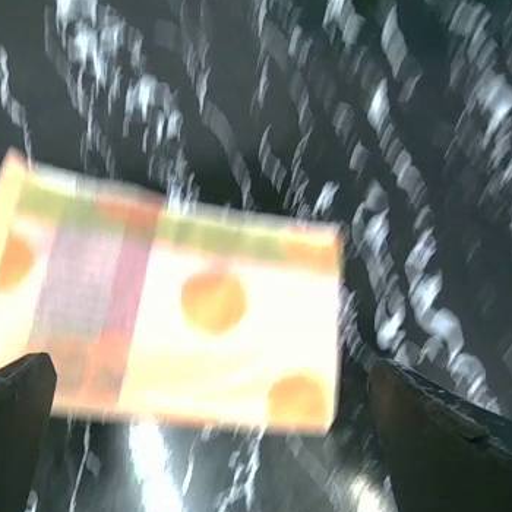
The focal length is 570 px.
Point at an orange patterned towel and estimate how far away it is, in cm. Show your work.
Location: (166, 312)
Edge pixels: (129, 417), (163, 207)
Apparent size = sqrt((163 - 129)^2 + (417 - 207)^2) = 213 px
Real size: about 13.9 cm
Distance from the camera = focal length * real size / apparent size = 570 * 13.9 / 213 = 37.2 cm
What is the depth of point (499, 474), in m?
0.084
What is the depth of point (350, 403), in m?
0.403
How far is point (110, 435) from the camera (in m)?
0.352
